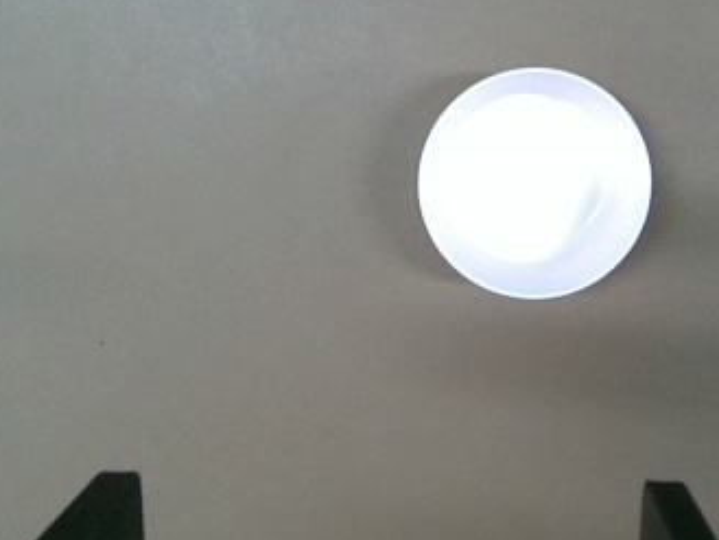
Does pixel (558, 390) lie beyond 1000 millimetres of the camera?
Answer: nope
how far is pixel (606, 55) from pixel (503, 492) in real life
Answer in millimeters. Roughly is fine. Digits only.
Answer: 260
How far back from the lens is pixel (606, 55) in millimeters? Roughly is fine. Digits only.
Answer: 452
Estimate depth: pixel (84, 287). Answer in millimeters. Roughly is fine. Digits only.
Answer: 514
